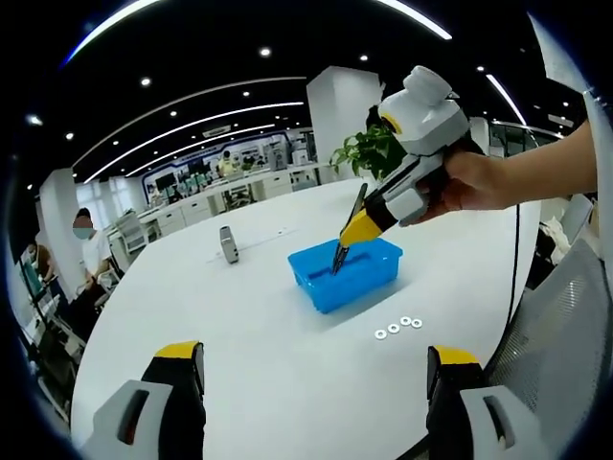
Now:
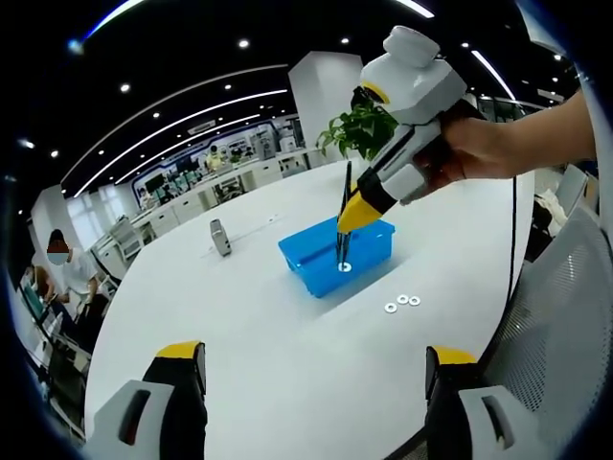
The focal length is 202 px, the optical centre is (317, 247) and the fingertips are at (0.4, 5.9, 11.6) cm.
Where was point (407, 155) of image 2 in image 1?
[411, 181]
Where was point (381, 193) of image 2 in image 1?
[385, 212]
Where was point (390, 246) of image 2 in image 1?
[396, 269]
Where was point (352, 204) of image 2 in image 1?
[356, 220]
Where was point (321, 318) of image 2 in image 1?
[326, 333]
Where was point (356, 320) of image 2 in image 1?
[360, 338]
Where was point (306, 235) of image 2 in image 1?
[316, 251]
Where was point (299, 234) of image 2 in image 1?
[309, 250]
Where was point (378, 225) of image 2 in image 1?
[386, 247]
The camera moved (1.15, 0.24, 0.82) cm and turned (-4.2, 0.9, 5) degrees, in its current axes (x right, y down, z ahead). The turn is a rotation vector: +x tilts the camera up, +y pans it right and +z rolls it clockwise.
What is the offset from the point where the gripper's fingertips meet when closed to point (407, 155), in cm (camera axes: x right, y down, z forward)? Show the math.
Match in image 1: (411, 181)
Lens distortion: too large to triangulate
Estimated depth ≈ 12.6 cm
Right of the camera ≈ 6.6 cm
Down from the camera ≈ -6.7 cm
Offset = (right, down, depth) - fingertips = (6.6, -6.7, 12.6) - (0.4, 5.9, 11.6) = (6.2, -12.6, 1.0) cm
Is that point where the fingertips would close? no
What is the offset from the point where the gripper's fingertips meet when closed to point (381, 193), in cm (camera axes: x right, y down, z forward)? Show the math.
Match in image 1: (385, 212)
Lens distortion: too large to triangulate
Estimated depth ≈ 15.5 cm
Right of the camera ≈ 5.2 cm
Down from the camera ≈ -4.5 cm
Offset = (right, down, depth) - fingertips = (5.2, -4.5, 15.5) - (0.4, 5.9, 11.6) = (4.8, -10.4, 3.9) cm
Is that point where the fingertips would close? no
